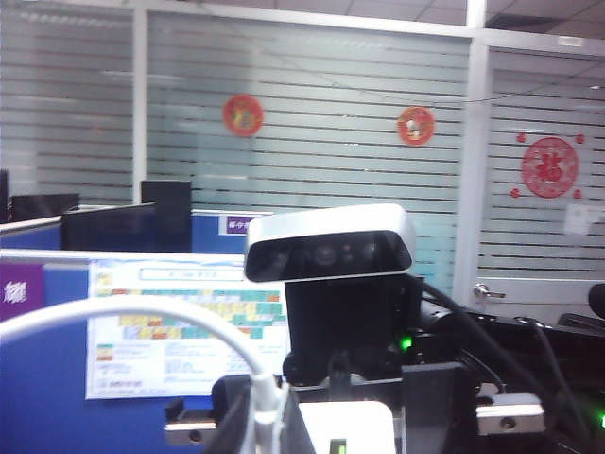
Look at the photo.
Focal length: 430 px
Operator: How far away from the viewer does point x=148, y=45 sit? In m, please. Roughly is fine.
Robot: 1.3 meters
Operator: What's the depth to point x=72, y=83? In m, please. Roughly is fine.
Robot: 1.3 meters
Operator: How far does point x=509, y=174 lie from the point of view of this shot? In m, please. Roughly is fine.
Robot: 1.4 meters
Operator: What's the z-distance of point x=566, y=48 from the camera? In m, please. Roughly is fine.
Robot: 1.4 meters
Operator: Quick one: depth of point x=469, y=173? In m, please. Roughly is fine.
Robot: 1.4 meters
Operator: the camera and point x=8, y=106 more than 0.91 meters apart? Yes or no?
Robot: yes
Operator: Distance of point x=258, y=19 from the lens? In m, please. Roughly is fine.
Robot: 1.3 meters
